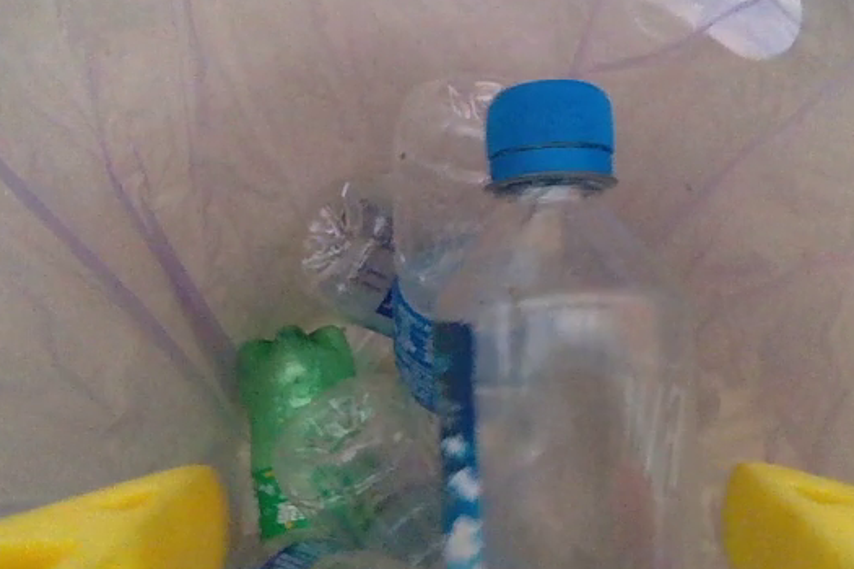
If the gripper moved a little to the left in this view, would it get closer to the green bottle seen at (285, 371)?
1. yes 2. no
1.
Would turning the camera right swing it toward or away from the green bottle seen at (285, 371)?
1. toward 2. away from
2.
